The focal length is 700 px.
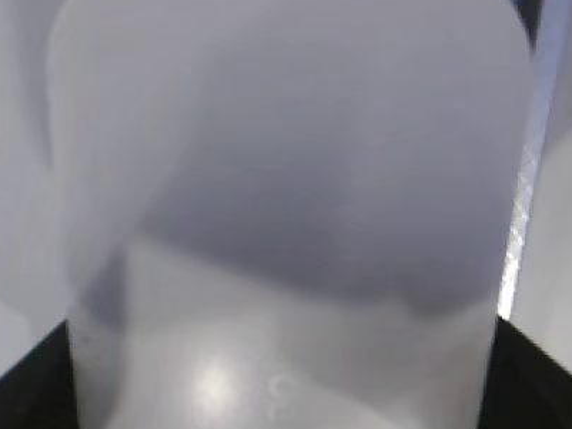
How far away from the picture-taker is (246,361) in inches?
3.92

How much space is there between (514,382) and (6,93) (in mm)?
97

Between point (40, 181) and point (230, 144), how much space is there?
0.06 meters

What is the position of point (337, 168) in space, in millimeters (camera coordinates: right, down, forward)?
(7, -6, 92)

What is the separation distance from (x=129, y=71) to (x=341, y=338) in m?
0.05

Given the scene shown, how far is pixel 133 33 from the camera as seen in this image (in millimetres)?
86

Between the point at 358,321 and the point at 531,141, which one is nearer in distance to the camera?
the point at 358,321

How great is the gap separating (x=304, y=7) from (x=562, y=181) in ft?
0.25

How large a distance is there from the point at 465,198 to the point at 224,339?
3.8 centimetres

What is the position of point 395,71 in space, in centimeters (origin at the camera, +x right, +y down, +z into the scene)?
(1.4, -1.8, 8.9)

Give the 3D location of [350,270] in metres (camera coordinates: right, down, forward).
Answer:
(0.009, 0.008, 0.096)

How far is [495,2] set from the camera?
3.45 inches

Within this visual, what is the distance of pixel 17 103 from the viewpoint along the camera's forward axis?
0.416 ft

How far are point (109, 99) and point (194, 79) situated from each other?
1.1cm

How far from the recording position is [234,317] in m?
0.10

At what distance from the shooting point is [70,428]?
9.9cm

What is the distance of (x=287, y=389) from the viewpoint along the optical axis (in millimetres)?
102

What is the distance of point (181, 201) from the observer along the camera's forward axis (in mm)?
92

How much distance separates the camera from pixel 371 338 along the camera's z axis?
0.326 ft

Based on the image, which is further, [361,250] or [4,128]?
[4,128]

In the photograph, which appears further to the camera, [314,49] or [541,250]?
[541,250]
